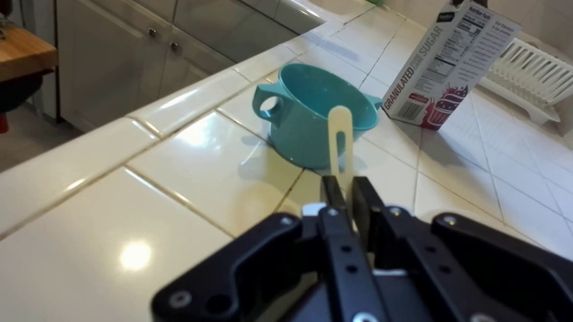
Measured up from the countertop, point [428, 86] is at 6.1 centimetres.
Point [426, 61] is 8.8 centimetres above the countertop.
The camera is 17.6 centimetres above the countertop.
